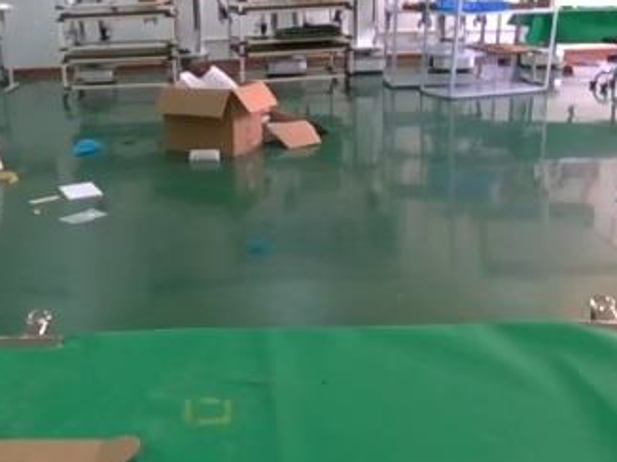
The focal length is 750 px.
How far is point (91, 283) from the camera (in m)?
2.870
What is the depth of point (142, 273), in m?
2.948
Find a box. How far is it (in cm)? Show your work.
Location: (205, 118)
Endpoints: (163, 120), (262, 120)
Size in the image = 262 − 163 = 99 px
Physical size ≈ 57.6 cm
Depth = focal length × physical size / size in the image = 750 × 57.6 / 99 = 436.4 cm
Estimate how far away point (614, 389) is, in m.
0.629
